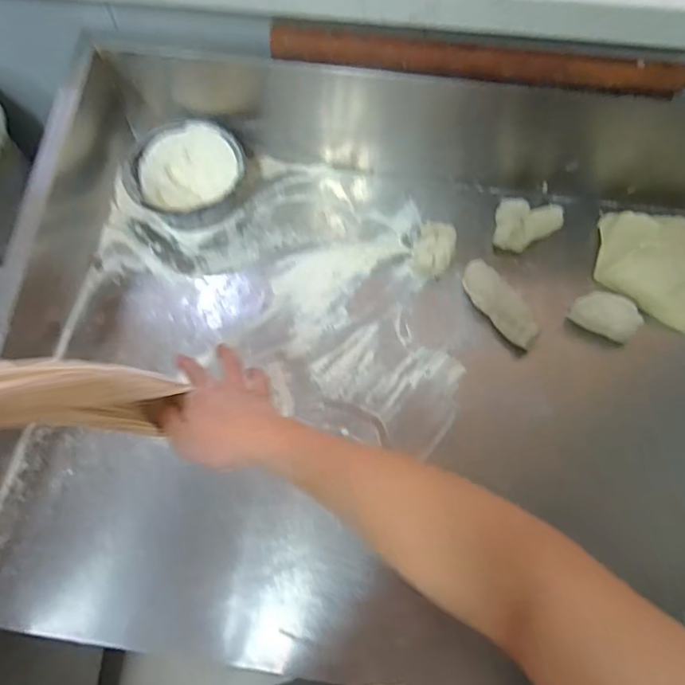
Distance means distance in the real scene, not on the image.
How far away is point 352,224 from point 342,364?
24.2 centimetres

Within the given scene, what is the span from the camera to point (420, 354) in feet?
2.339

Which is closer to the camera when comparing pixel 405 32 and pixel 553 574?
pixel 553 574

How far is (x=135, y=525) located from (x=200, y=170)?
506 millimetres

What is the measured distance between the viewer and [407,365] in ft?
2.308

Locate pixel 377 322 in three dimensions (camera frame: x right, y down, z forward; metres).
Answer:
(0.047, -0.026, 0.725)

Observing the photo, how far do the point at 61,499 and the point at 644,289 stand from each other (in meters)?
0.800

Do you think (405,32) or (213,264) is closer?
(405,32)

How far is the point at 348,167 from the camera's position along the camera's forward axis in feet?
2.818

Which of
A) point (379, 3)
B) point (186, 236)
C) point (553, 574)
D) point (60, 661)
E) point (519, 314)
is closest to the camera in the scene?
point (553, 574)

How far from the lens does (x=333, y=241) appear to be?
0.803 meters

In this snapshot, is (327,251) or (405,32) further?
(327,251)

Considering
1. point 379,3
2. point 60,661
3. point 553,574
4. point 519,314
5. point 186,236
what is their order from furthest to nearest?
point 60,661 → point 186,236 → point 519,314 → point 379,3 → point 553,574

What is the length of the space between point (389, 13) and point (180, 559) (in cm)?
68.8

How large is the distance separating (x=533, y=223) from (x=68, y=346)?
26.03 inches

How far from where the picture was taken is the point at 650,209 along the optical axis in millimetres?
812

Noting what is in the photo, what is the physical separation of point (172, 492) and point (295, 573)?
17.7 cm

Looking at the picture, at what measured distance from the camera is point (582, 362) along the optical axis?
710mm

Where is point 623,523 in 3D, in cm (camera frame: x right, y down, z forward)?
(33.5, 21.6, 64.1)

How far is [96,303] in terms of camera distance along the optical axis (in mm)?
740

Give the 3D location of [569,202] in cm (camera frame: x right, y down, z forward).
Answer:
(34.8, -21.4, 82.2)

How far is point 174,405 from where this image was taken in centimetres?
48.1

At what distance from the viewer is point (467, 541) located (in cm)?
34.8
